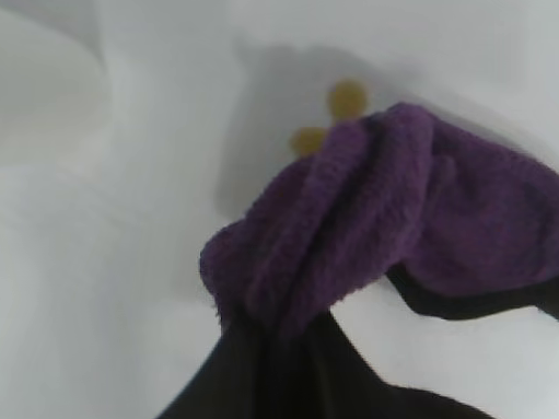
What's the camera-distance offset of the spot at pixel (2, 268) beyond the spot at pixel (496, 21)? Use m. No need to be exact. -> 0.04m
